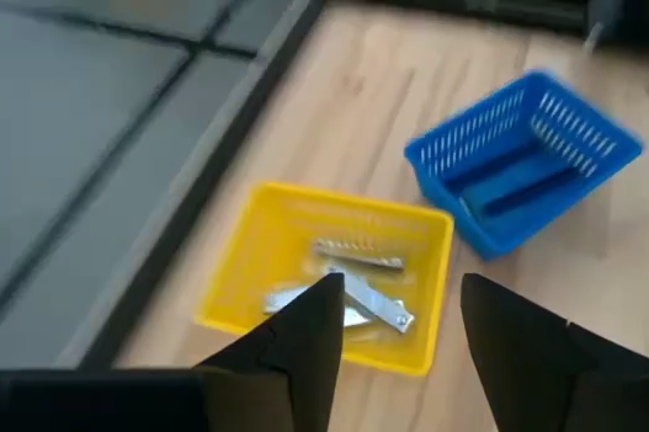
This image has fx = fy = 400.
Query: To grab the yellow basket at (240, 283), do I steer left or right?
Result: left
Query: If the hand keeps moving straight where it points, how far until the fingertips are level with the yellow basket at (240, 283)?
Result: 15.0cm
